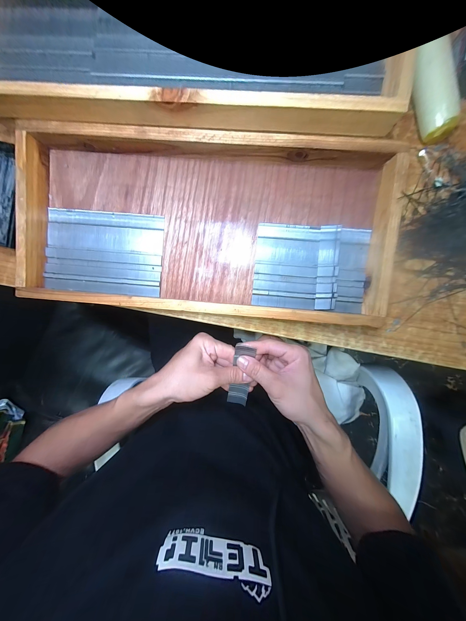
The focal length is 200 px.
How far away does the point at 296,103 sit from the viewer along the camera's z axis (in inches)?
7.37

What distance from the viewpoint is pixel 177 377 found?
244mm

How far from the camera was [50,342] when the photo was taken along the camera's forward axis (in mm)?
629

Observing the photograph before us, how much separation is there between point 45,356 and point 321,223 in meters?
0.853

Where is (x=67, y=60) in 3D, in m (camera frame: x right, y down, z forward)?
(-0.173, -0.262, 0.205)

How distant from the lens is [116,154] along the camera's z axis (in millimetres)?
246

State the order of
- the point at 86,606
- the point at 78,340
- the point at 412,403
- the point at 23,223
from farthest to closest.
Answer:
the point at 78,340, the point at 412,403, the point at 23,223, the point at 86,606

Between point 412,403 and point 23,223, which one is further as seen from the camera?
point 412,403

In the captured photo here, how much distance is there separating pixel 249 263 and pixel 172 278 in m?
0.101

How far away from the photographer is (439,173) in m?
0.236

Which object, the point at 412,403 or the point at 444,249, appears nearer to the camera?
the point at 444,249

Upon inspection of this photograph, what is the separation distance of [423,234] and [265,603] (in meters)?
0.389

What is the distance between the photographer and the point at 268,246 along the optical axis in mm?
247

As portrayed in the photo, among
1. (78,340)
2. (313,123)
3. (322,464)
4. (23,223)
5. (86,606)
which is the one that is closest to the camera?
(86,606)

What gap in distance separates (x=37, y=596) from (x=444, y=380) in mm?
1479

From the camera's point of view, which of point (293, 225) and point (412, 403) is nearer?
point (293, 225)

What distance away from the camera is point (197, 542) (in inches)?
6.89

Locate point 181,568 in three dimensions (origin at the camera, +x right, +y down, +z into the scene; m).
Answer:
(-0.041, 0.205, 0.156)

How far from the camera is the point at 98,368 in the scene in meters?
0.647

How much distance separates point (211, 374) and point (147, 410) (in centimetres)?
9.9

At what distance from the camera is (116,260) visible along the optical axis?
25.2cm

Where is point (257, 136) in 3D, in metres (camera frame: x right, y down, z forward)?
(0.026, -0.188, 0.211)

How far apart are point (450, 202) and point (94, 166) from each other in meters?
0.437
